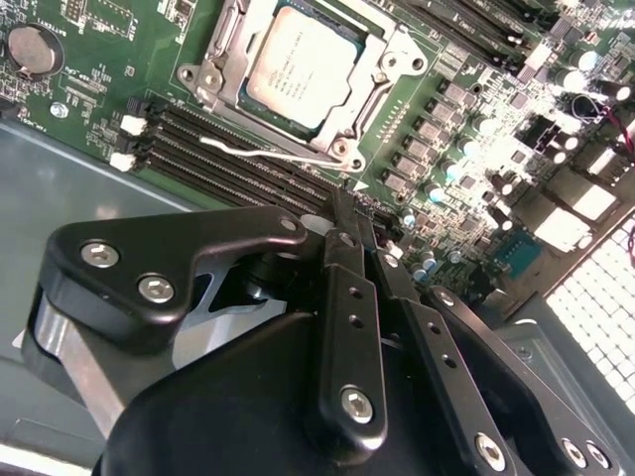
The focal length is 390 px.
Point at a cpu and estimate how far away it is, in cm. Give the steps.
Location: (300, 67)
Edges: (282, 115), (327, 25)
Apparent size = sqrt((327 - 282)**2 + (115 - 25)**2) = 101 px
Physical size ~ 4.4 cm
Distance = focal length * physical size / apparent size = 390 * 4.4 / 101 = 17.0 cm
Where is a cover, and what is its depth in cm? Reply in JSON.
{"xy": [392, 55], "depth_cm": 17.6}
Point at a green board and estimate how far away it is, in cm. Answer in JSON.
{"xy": [90, 89], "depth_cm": 19.1}
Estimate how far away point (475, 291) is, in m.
0.237
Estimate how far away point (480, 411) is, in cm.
7.2
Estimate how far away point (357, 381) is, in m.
0.068
